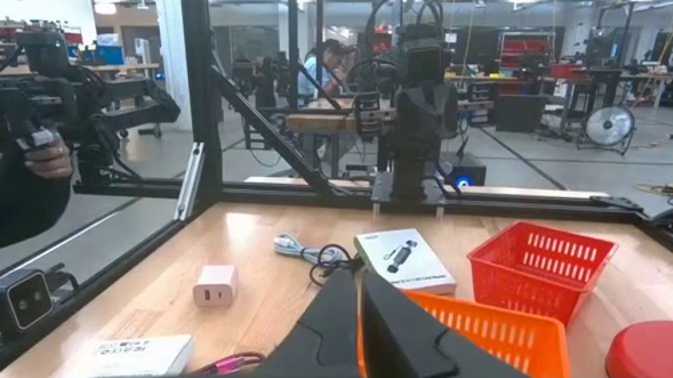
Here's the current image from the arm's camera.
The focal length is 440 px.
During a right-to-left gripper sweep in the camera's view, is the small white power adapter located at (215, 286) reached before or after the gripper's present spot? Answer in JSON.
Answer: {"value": "after"}
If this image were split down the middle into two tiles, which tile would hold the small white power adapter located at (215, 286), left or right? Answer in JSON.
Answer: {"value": "left"}
